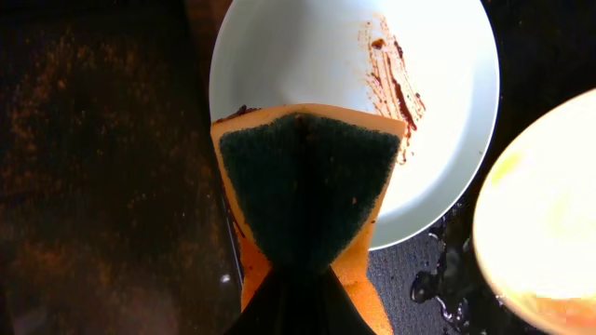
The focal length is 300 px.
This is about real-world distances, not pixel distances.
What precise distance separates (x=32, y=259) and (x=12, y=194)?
0.141 feet

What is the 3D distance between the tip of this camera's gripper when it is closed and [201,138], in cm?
13.3

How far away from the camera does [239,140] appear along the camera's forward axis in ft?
0.275

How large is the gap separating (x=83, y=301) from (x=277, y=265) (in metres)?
0.195

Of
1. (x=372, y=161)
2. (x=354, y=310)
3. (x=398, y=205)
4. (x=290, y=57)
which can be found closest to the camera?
(x=354, y=310)

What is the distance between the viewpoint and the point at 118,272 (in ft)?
0.660

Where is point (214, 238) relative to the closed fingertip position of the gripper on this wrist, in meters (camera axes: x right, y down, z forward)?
(-0.057, 0.015, 0.112)

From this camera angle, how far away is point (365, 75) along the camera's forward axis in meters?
0.199

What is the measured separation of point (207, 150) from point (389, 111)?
12.6 centimetres

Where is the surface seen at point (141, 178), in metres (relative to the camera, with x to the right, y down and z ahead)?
(-0.104, 0.007, 0.197)

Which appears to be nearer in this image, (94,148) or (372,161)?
(372,161)

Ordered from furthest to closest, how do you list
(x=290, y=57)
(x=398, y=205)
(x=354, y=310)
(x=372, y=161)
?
(x=398, y=205), (x=290, y=57), (x=372, y=161), (x=354, y=310)

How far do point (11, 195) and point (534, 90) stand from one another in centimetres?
36.8

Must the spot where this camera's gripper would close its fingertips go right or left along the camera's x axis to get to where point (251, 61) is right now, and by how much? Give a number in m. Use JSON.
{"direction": "left", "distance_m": 0.028}

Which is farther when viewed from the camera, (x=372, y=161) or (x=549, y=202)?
(x=549, y=202)

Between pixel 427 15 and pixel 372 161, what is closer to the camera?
pixel 372 161

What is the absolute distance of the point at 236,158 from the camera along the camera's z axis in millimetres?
83

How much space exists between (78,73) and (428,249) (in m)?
0.268

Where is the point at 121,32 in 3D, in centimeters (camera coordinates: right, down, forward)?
(-11.2, -8.5, 18.7)

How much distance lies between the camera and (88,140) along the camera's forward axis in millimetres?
191

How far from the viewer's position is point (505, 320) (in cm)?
24.2

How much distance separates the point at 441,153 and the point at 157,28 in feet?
0.682

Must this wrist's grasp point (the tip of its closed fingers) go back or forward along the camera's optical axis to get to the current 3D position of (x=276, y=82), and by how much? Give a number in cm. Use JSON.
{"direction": "forward", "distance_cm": 9.3}

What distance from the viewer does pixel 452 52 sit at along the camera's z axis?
0.204 meters

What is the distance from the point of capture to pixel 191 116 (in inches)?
7.78

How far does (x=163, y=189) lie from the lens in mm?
200

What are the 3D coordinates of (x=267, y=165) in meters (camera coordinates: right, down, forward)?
(-0.009, -0.001, 0.082)
